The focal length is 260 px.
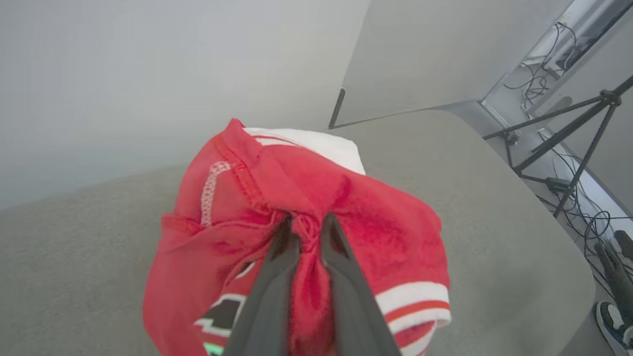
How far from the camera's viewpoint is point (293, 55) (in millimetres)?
554

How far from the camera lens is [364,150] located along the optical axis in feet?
1.636

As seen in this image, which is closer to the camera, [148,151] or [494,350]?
[494,350]

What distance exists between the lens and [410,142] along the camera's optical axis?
0.546 metres

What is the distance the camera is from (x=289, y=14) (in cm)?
48.4

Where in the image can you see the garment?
(379,225)

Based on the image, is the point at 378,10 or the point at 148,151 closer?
the point at 148,151

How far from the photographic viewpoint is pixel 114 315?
10.50 inches

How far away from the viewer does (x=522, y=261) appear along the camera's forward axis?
1.421 ft

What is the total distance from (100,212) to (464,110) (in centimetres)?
144.9

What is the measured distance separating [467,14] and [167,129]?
89.3 cm

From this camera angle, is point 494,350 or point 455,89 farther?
point 455,89

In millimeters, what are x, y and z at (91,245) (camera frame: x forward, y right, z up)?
(310, -279, -83)

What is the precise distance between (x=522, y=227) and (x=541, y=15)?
963mm

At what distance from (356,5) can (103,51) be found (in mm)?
449

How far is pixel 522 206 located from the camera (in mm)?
516

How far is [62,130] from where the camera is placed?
43.7 centimetres

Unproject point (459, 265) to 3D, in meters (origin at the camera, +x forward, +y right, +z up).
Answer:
(0.394, 0.220, -0.135)
